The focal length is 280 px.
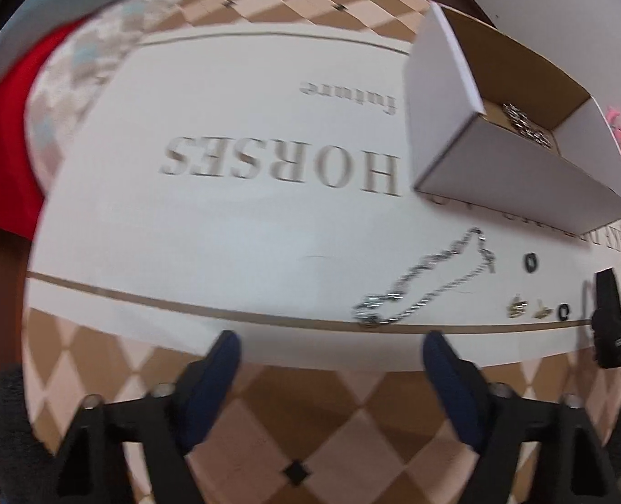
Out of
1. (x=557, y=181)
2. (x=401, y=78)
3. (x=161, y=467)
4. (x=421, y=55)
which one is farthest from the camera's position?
(x=401, y=78)

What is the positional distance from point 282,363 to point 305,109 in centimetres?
15.1

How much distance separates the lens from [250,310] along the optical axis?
131mm

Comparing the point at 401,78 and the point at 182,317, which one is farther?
the point at 401,78

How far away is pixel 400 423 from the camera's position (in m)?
0.120

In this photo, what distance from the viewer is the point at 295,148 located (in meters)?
0.155

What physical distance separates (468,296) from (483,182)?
6.5 cm

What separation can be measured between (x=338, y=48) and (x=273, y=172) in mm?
134

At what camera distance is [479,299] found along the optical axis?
139mm

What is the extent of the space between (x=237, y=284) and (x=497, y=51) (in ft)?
0.795

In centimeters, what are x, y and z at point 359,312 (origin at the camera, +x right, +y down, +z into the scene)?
(2.4, 3.0, 13.4)

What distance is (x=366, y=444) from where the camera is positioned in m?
0.116

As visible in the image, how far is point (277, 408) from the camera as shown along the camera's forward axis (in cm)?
12.0

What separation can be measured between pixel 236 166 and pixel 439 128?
4.36 inches

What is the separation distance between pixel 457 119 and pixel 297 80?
4.76 inches

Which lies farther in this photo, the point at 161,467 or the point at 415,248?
the point at 415,248

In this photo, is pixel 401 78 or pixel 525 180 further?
pixel 401 78

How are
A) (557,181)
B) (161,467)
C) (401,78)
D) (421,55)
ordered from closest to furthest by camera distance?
(161,467), (557,181), (421,55), (401,78)

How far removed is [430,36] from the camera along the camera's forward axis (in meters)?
0.122

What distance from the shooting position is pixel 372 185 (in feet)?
0.499

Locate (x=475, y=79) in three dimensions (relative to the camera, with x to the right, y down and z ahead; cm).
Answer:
(13.2, -14.4, 16.7)

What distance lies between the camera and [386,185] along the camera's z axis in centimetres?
15.3

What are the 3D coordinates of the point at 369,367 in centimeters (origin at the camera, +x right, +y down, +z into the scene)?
(2.8, 5.7, 12.7)
